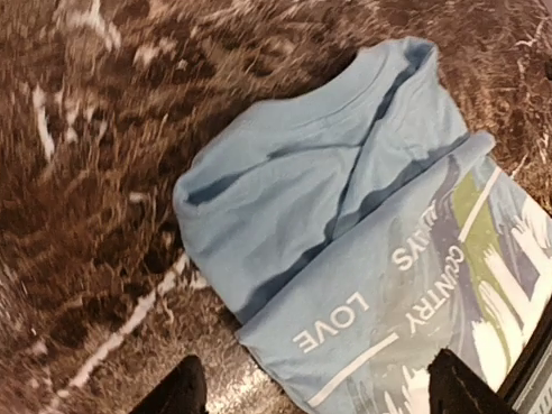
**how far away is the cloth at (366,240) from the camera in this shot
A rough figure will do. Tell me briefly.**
Looks like 20cm.

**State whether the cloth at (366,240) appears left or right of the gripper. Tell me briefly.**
Looks like right.

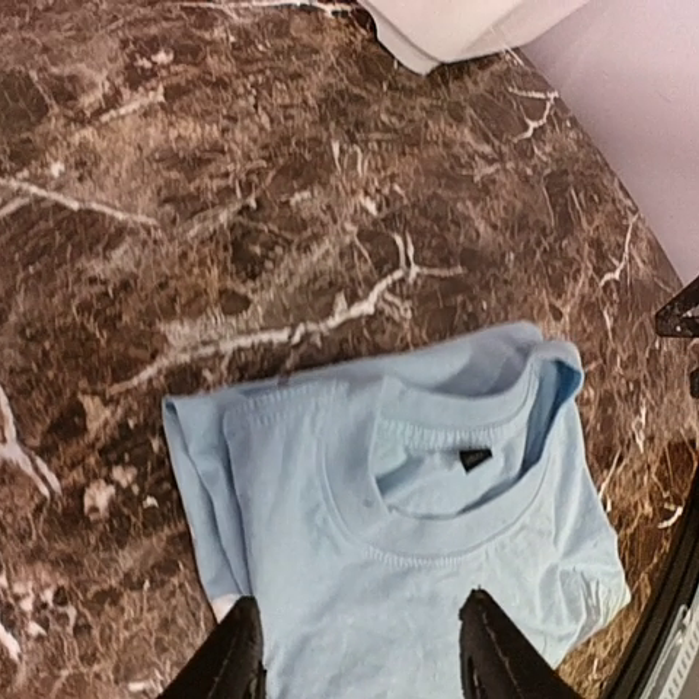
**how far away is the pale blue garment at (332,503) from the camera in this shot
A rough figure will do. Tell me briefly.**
Looks like 20cm.

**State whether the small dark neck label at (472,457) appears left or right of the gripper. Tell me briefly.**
Looks like right.

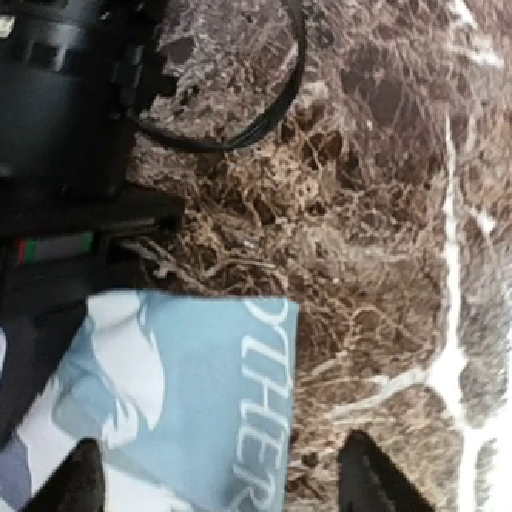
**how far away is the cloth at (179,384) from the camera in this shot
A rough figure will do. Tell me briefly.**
Looks like 14cm.

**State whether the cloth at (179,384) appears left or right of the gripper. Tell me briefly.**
Looks like left.

